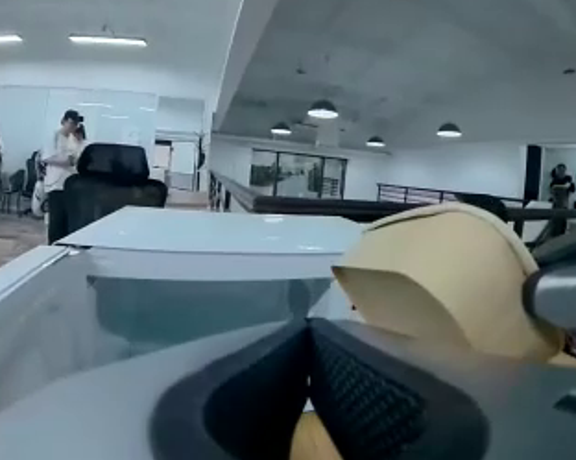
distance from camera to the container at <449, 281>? The distance from the camera to the container at <449, 281> is 0.11m.
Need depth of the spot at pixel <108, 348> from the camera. The camera sees the spot at pixel <108, 348> at a depth of 0.34m.
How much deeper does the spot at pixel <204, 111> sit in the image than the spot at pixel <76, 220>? The depth of the spot at pixel <204, 111> exceeds that of the spot at pixel <76, 220> by 3.59m.
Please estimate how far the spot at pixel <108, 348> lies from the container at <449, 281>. A straight line from the spot at pixel <108, 348> to the container at <449, 281> would be 0.42m long.
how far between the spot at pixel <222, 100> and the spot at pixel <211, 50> The vector from the spot at pixel <222, 100> to the spot at pixel <211, 50> has a length of 1.51m.
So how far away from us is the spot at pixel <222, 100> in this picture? The spot at pixel <222, 100> sits 3.79m from the camera.
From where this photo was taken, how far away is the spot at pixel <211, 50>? The range from the camera to the spot at pixel <211, 50> is 4.35m.
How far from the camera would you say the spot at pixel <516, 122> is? The spot at pixel <516, 122> has a depth from the camera of 4.28m.
